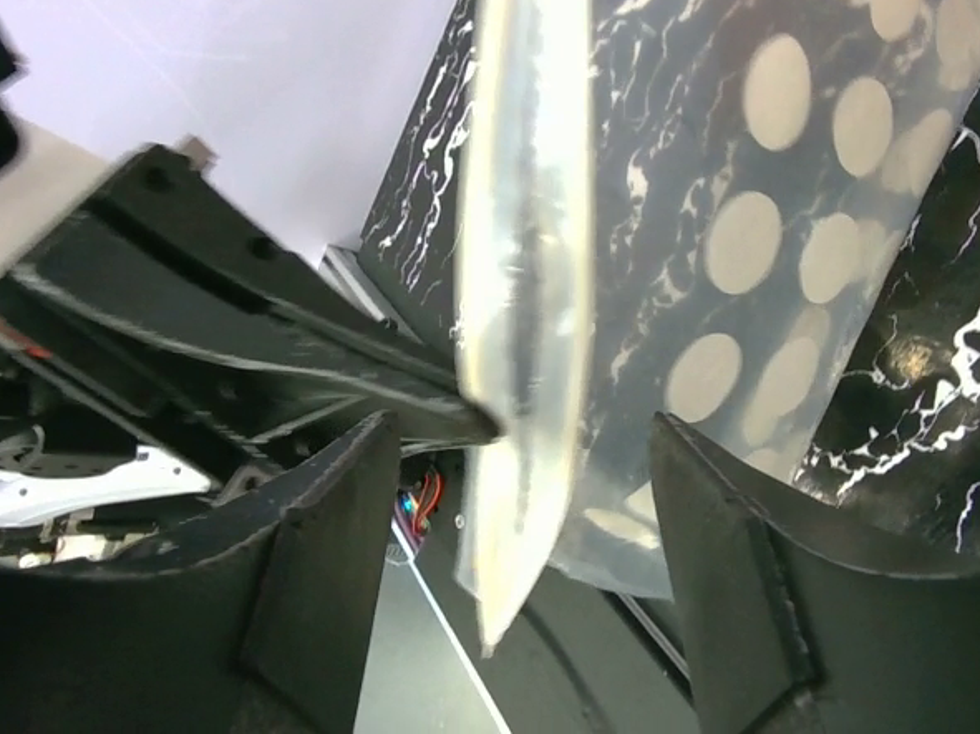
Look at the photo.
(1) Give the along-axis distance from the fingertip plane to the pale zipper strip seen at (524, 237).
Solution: 2.4 cm
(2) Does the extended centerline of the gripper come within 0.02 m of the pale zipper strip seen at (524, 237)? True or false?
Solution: False
